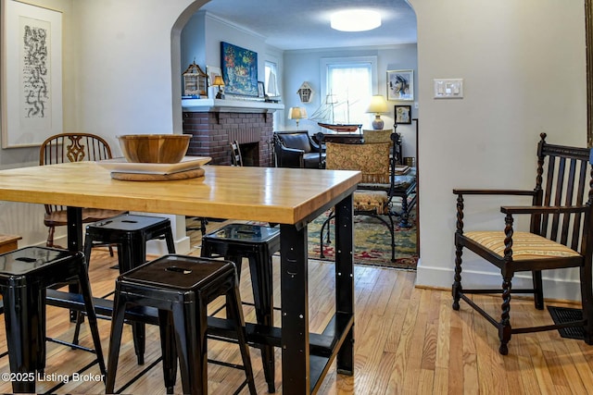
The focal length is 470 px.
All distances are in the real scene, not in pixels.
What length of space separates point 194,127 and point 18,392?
4359 millimetres

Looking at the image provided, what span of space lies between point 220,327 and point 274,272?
181 cm

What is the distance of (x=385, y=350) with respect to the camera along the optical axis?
2.16 m

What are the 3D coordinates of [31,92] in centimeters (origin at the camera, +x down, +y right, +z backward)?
(-76, -191, -339)

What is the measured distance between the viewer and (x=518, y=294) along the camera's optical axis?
111 inches

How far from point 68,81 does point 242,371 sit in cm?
289

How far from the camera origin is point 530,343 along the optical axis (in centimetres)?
222

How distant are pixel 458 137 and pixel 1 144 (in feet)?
9.91

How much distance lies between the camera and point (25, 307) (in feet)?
4.87

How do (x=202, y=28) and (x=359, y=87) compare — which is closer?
(x=202, y=28)

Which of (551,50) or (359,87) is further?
(359,87)

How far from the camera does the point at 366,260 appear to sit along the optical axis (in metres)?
3.63

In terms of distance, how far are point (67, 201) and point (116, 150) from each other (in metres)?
2.55

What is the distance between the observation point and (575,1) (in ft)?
8.23

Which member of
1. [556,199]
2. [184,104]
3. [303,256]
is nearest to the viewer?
[303,256]

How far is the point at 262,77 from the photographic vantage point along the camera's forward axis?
25.1 ft

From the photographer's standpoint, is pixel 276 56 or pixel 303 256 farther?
pixel 276 56

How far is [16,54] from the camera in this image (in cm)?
327

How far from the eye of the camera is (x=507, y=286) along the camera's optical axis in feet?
7.00

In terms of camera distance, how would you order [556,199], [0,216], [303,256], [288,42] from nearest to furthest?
[303,256], [556,199], [0,216], [288,42]

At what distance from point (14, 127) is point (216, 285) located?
8.74 feet

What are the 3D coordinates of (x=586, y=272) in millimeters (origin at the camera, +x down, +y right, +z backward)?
(350, 1355, -2191)

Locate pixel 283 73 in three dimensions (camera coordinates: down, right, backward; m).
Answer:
(-2.40, -0.24, -9.07)
